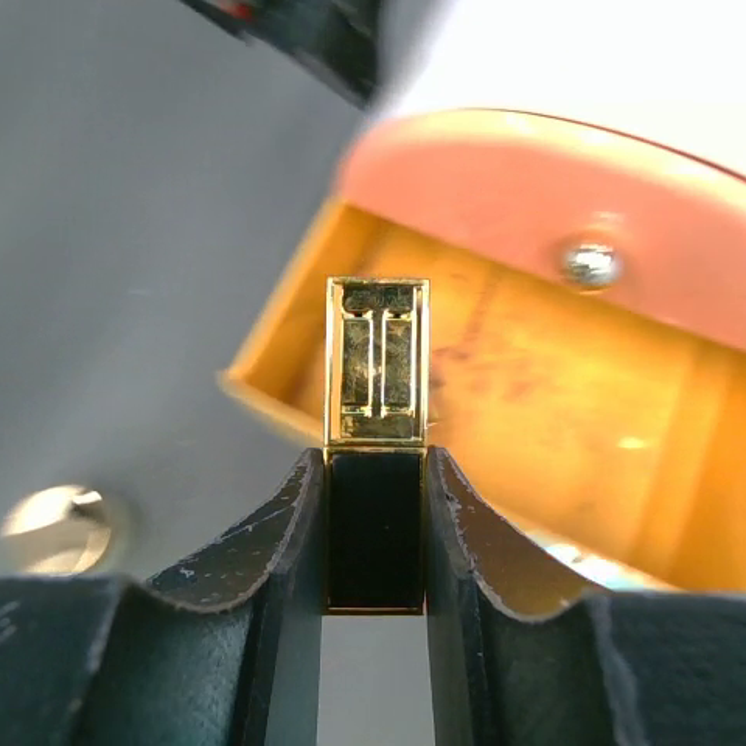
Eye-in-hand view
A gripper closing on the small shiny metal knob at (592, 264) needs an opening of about 2.0 centimetres.
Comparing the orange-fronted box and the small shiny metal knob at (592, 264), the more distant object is the orange-fronted box.
